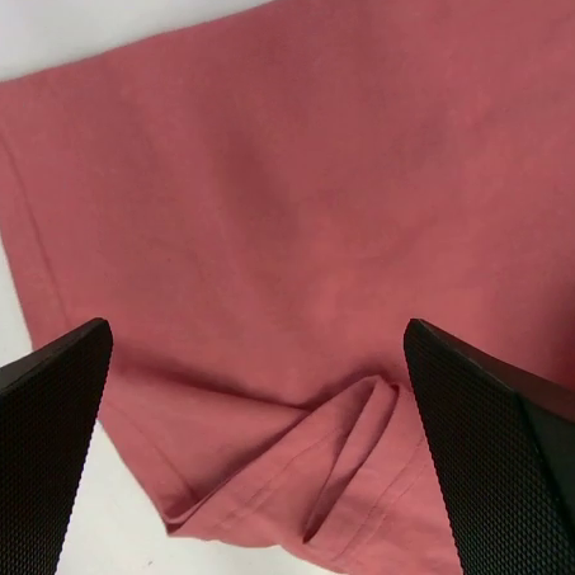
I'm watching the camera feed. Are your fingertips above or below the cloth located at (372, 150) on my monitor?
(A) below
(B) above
(A)
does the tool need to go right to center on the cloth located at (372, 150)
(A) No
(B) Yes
(B)
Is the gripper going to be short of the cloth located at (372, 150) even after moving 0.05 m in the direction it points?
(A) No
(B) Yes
(B)
